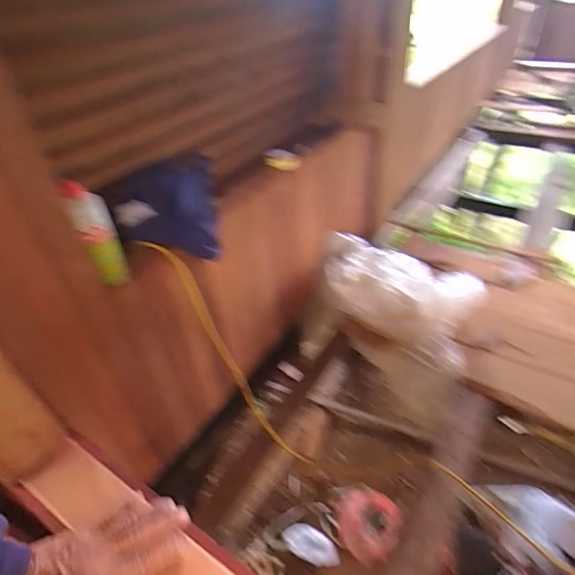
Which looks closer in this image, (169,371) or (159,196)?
(159,196)

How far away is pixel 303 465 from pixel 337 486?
21.7 centimetres

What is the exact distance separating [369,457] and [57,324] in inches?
64.68

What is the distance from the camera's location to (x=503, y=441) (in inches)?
78.58

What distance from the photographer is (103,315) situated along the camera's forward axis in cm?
84.3

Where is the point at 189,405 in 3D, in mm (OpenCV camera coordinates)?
(-275, 332, 1082)

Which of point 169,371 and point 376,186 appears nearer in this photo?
point 169,371

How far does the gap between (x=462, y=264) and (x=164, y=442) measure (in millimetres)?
1477

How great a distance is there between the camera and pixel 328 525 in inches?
68.40

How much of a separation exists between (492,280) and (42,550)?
1789 mm

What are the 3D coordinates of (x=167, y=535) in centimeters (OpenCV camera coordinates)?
(-12.5, 25.8, 40.3)

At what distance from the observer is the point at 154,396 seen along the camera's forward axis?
101.3 centimetres

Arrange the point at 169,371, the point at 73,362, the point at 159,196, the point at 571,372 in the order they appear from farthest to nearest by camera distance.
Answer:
the point at 571,372, the point at 169,371, the point at 159,196, the point at 73,362

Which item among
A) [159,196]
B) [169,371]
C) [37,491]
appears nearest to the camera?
[37,491]

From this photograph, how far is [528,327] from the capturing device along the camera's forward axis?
1420 millimetres

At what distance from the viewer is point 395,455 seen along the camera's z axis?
1.856 m

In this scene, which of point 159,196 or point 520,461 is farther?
point 520,461

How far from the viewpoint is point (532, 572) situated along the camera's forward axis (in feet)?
5.039

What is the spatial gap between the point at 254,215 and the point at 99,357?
0.572 m

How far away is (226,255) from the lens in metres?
1.123

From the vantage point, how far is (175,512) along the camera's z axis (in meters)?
0.430

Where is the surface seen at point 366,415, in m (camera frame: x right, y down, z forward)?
(0.436, 0.706, 2.125)

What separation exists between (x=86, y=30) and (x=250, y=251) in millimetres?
648
